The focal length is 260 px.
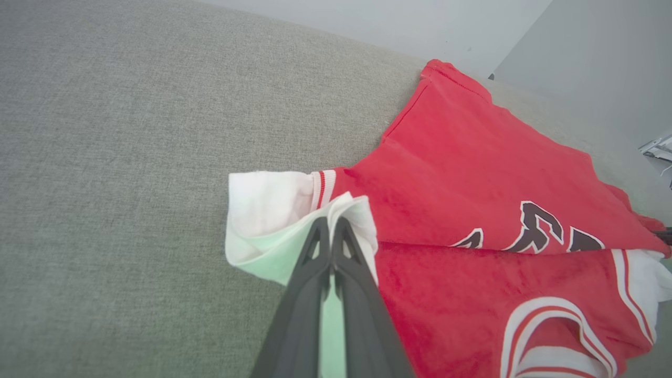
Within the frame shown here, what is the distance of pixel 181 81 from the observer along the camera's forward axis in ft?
0.664

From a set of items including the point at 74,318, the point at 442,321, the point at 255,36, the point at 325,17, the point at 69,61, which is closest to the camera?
the point at 74,318

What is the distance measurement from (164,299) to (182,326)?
1.7cm

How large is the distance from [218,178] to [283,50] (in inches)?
6.57

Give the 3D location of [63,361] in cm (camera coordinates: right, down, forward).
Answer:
(-12.5, 8.3, 10.8)

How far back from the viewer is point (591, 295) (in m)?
0.200

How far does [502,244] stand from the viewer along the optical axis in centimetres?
18.3

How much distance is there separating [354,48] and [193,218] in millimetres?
258

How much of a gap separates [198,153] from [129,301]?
9.3 cm

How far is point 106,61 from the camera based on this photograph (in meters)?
0.196

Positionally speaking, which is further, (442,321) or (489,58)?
(489,58)

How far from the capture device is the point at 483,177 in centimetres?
22.0

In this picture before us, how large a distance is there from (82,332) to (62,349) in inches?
0.42

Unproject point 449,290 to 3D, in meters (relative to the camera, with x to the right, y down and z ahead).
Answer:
(0.074, 0.071, 0.166)

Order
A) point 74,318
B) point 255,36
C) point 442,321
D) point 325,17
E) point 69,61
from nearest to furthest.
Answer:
point 74,318, point 442,321, point 69,61, point 255,36, point 325,17

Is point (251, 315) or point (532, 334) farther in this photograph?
point (532, 334)

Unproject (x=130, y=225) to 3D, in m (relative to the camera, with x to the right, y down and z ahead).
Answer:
(-0.114, 0.024, 0.140)

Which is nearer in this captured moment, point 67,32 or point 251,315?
point 251,315

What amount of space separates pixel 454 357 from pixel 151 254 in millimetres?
176

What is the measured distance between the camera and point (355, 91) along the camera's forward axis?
25.3 centimetres

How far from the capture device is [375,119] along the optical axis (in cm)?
23.6

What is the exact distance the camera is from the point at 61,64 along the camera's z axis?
0.605 ft

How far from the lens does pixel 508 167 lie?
0.238m
